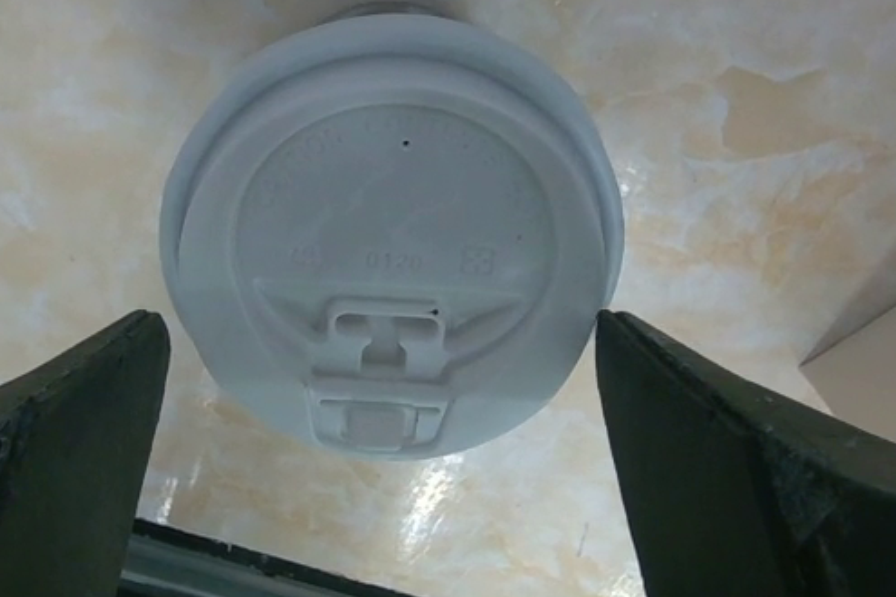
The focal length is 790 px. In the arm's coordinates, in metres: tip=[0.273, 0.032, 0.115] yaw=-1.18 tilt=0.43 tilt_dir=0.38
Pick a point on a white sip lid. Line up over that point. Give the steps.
White sip lid: at (390, 230)
Going straight down, the gripper lands at: (378, 329)
Offset right in the image ≈ 0.001 m
Offset up in the image ≈ 0.021 m
Image right, in the arm's axes = (cos(yaw), sin(yaw)) = (cos(-1.18), sin(-1.18)) = (0.381, -0.925)
Image up, in the arm's axes = (-sin(yaw), cos(yaw)) = (0.925, 0.381)
Move = offset right * image right + offset up * image up = 0.001 * (0.381, -0.925) + 0.021 * (0.925, 0.381) = (0.020, 0.007) m
Target = tip + move = (0.273, 0.032) + (0.020, 0.007) = (0.293, 0.039) m
Length of the move = sqrt(0.020^2 + 0.007^2) = 0.021 m
Lined up before the move (within 0.02 m)? 0.021 >= 0.02, so no
